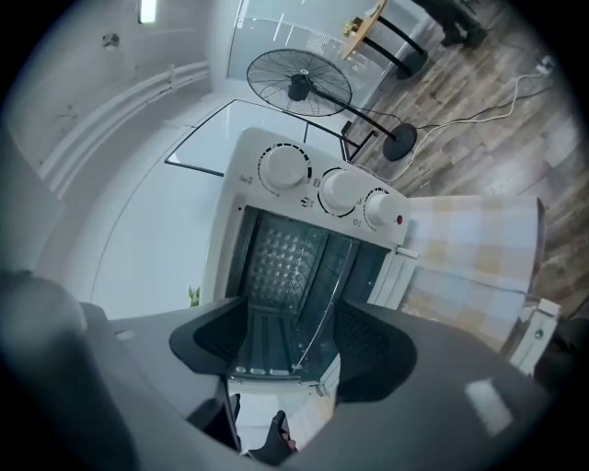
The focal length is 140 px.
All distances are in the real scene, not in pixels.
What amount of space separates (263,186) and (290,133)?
52.58 inches

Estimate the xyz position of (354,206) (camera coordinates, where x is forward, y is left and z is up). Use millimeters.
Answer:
(152, -73, 30)

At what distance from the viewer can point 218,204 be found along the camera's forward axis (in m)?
0.125

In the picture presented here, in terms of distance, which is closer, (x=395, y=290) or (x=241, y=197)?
(x=241, y=197)

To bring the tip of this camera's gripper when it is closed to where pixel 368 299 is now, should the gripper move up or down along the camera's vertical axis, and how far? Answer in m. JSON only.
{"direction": "down", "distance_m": 0.057}

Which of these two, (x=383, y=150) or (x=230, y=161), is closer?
(x=230, y=161)

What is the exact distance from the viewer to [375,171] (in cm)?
124.2

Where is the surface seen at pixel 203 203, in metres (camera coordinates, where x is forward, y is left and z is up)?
(0.947, 0.668, 0.218)

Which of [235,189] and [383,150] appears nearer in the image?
[235,189]

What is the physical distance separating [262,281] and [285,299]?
3.98 inches

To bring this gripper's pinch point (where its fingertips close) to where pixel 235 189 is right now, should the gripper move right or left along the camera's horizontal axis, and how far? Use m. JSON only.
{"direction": "left", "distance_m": 0.048}

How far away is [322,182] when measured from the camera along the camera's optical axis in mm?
141

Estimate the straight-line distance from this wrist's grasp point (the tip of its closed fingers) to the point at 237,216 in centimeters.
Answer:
8.9

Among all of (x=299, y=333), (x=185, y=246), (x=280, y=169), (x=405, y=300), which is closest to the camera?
(x=280, y=169)

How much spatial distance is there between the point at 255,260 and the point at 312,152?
1.082 ft

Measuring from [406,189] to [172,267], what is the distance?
5.765 ft

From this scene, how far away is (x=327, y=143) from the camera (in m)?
1.556

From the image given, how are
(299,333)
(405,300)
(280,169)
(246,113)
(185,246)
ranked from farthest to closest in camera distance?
(246,113)
(185,246)
(299,333)
(405,300)
(280,169)

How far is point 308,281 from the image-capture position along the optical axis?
42.0 cm

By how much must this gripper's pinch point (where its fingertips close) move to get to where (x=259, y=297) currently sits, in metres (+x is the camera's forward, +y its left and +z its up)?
(0.302, 0.096, -0.152)

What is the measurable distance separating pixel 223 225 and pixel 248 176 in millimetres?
54

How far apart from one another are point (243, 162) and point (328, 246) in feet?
1.046

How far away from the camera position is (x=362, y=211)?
154 mm

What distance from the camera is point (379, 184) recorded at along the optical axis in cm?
15.5

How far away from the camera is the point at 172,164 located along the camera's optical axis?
0.660 metres

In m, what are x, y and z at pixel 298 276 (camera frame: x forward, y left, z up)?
(0.426, -0.021, -0.138)

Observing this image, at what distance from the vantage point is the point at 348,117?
6.151 ft
